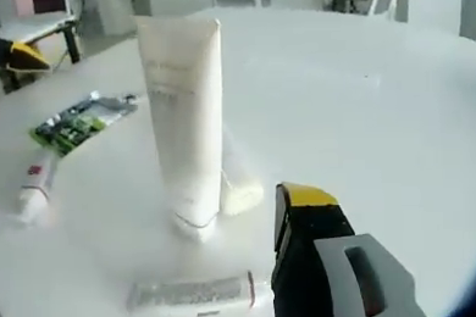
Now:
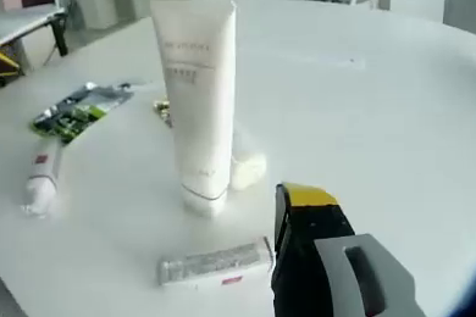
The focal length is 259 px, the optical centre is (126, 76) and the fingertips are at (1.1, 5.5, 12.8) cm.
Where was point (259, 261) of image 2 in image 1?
[239, 297]
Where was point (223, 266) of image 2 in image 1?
[200, 299]
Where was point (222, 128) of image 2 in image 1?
[207, 155]
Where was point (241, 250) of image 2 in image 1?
[220, 283]
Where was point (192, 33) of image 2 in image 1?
[173, 54]
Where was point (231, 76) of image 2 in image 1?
[217, 98]
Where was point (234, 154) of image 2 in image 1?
[229, 178]
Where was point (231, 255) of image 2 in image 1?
[209, 288]
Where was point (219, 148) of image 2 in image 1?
[204, 175]
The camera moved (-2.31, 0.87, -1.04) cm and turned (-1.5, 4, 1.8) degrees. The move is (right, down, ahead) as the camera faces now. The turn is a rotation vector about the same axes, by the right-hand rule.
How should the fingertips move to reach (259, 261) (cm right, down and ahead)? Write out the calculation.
In image 1: (239, 297)
Lens distortion: significant, but it mostly cancels in the depth
Without the rotation = (239, 297) rotated by (1.5, -4, -1.8) degrees = (222, 277)
Disparity in x = 222 − 259 = -37 px
Pixels from centre = 222 − 126 = 96 px
Depth = (focal length × move right − pixels from centre × move ahead) ÷ disparity = (259 × (-2.31) − 96 × (-1.04)) ÷ (-37) = (-598.29 − (-99.84)) ÷ (-37) = -498.45 ÷ (-37) = 13.5 cm
Right of the camera ≈ 9.8 cm
Down from the camera ≈ 13.6 cm
Offset = (right, down, depth) − fingertips = (9.8, 13.6, 13.5) − (1.1, 5.5, 12.8) = (8.7, 8.1, 0.7) cm
Between the fingers? no
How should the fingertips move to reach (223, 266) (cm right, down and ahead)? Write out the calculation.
In image 1: (200, 299)
Lens distortion: too large to triangulate
Depth ≈ 13.3 cm
Right of the camera ≈ 6.7 cm
Down from the camera ≈ 13.0 cm
Offset = (right, down, depth) − fingertips = (6.7, 13.0, 13.3) − (1.1, 5.5, 12.8) = (5.6, 7.5, 0.5) cm
Between the fingers? no
